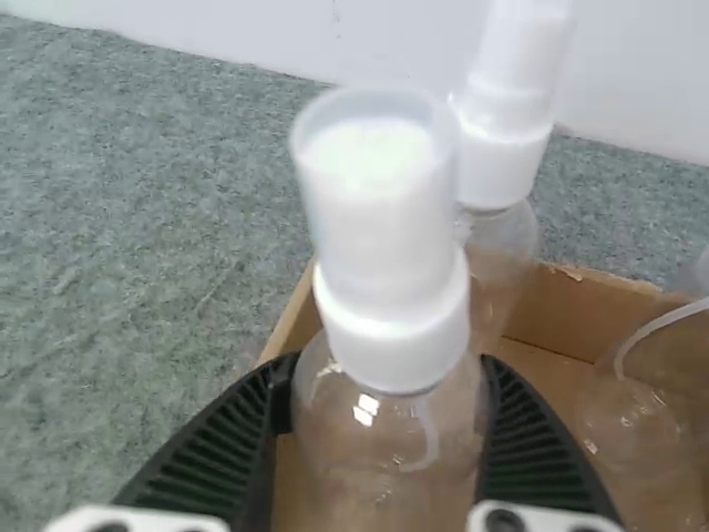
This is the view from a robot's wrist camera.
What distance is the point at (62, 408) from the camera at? The point at (62, 408) sits about 0.192 metres away.
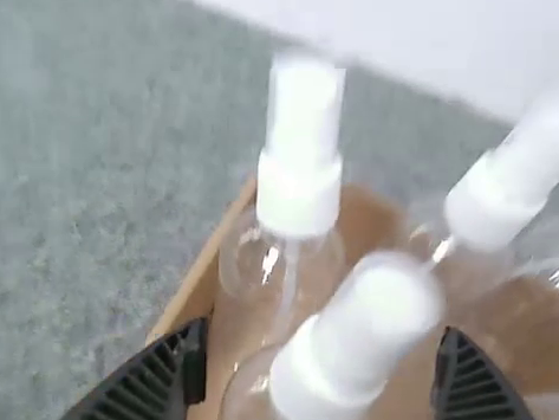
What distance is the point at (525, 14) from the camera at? The point at (525, 14) sits about 0.305 metres away.
